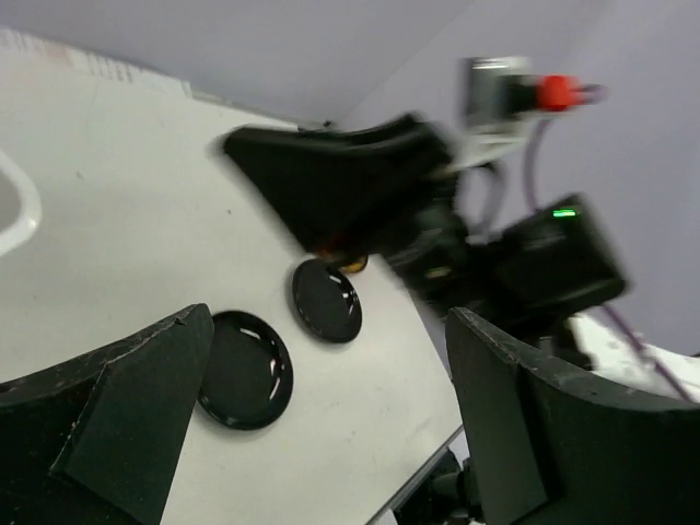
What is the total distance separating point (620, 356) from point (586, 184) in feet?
1.702

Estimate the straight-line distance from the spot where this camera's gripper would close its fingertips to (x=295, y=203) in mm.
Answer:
110

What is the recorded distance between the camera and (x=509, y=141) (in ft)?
0.805

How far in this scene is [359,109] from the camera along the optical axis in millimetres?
1022

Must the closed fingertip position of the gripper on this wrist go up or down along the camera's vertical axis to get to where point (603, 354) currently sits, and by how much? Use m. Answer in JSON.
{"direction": "down", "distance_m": 0.051}

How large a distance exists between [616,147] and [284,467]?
72.9 cm

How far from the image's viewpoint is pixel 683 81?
0.663 m

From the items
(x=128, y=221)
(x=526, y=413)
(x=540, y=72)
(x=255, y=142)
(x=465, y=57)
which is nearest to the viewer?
(x=526, y=413)

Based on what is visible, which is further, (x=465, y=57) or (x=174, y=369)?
(x=465, y=57)

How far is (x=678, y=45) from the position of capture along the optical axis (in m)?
0.664

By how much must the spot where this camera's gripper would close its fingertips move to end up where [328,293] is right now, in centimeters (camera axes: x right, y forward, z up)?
(-1.7, 57.1, -2.8)

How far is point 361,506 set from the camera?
0.575 m

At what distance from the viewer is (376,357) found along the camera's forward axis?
0.750 metres

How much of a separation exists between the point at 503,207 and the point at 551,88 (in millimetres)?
648

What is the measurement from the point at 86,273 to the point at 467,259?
401 millimetres

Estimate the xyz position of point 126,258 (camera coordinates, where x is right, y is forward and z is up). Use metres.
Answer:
(-0.251, 0.498, 0.009)

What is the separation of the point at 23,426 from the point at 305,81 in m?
0.896

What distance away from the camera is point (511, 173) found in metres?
0.831

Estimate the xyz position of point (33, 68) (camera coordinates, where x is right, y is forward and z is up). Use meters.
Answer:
(-0.380, 0.523, 0.244)

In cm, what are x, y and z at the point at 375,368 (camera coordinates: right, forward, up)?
(5.8, 73.3, -17.3)

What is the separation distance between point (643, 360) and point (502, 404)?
33.0 centimetres

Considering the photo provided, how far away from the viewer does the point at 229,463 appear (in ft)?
1.556

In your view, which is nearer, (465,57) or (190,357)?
(190,357)

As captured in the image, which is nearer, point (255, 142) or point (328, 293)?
point (255, 142)

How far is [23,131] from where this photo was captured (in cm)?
47.7

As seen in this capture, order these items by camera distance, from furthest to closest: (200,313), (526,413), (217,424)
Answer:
(217,424) > (200,313) > (526,413)

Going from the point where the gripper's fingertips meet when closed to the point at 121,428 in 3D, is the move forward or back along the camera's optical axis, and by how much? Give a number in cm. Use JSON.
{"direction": "back", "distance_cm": 5.7}
